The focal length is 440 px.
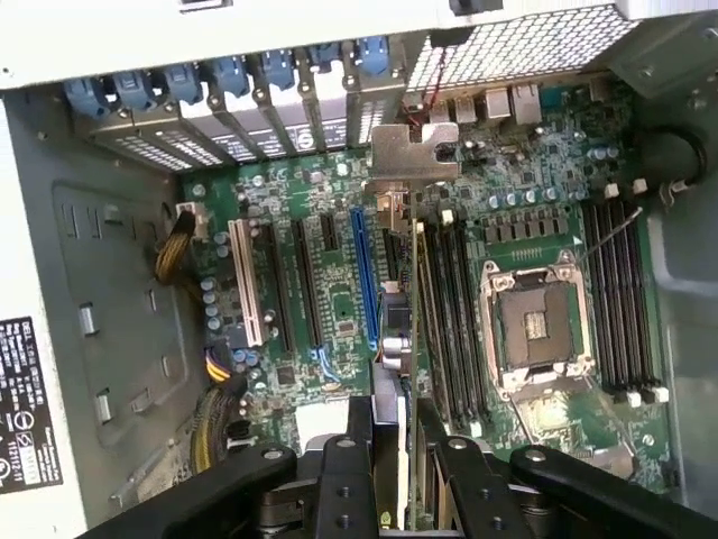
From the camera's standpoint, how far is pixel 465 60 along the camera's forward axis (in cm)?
22.6

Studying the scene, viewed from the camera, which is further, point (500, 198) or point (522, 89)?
point (500, 198)

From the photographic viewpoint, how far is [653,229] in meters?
0.312

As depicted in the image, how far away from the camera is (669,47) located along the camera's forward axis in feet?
0.709

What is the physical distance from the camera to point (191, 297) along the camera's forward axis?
30.1 cm

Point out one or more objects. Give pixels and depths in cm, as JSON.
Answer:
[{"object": "gpu", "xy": [393, 336], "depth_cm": 14.5}]

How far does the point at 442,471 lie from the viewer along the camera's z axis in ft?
0.316

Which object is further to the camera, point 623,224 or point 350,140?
point 623,224

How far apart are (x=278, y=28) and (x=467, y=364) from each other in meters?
0.241

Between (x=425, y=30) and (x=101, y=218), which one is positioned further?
(x=101, y=218)

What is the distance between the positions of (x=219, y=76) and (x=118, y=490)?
0.598ft

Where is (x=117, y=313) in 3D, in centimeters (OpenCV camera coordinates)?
(-11.6, 1.9, 21.2)

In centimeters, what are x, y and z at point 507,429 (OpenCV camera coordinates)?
(10.8, 11.2, 31.8)

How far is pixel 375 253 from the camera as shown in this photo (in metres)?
0.309

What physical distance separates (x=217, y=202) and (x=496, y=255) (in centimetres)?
19.9

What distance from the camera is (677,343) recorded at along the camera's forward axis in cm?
30.4

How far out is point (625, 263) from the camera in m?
0.314

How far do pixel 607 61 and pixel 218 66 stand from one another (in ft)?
0.726
